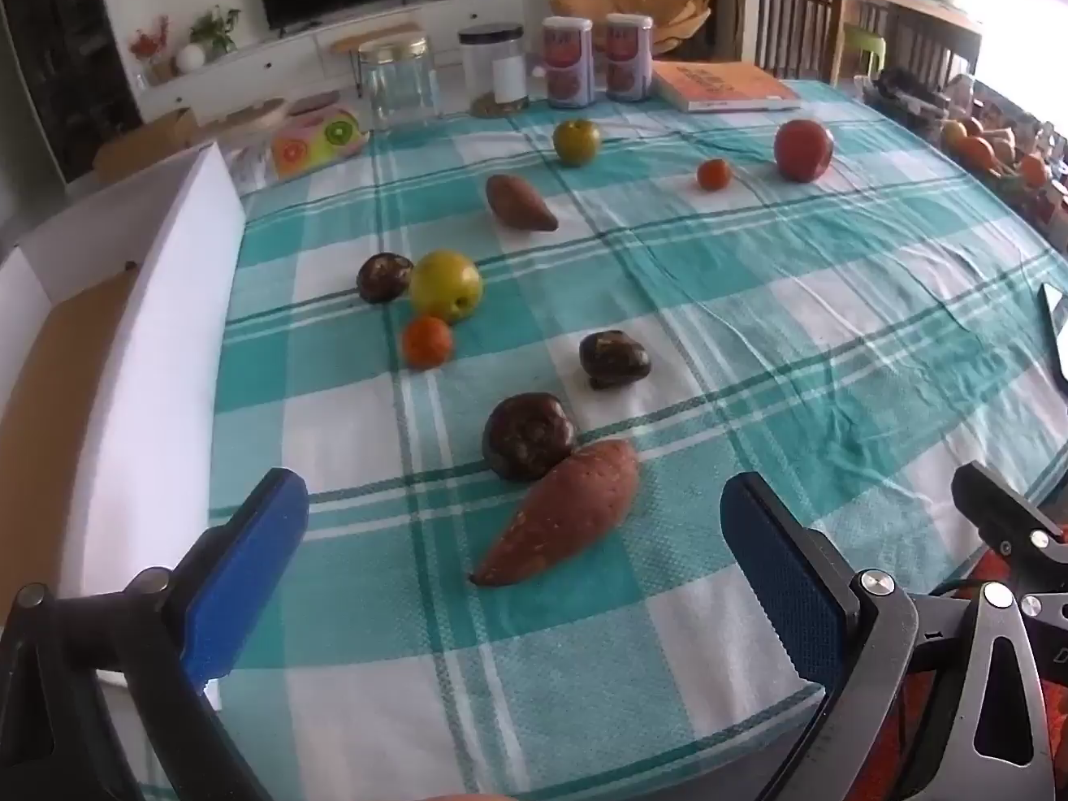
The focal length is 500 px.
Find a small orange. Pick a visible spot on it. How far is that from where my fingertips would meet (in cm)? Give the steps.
Where the fingertips would meet: at (510, 461), depth ~ 13.1 cm
Small orange: at (426, 342), depth ~ 30.1 cm
Ahead = object depth - fingertip depth = 30.1 - 13.1 = 17.0 cm
Right of the fingertips ~ -5.1 cm
Down from the fingertips ~ -2.8 cm
Total distance = sqrt(ahead**2 + right**2 + down**2) = sqrt(17.0**2 + (-5.1)**2 + (-2.8)**2) = 18.0 cm
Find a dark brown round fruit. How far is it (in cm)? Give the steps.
Location: (528, 435)
Opposite edges: (488, 464), (563, 408)
Size in the image = sqrt((563 - 488)**2 + (464 - 408)**2) = 94 px
Real size ~ 4.8 cm
Depth = focal length * real size / size in the image = 500 * 4.8 / 94 = 25.5 cm
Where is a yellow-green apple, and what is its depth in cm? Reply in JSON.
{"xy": [445, 283], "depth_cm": 31.9}
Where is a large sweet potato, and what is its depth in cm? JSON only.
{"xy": [563, 508], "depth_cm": 20.7}
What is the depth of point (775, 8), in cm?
174.2
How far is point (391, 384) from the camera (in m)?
0.31
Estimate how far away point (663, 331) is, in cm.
31.9
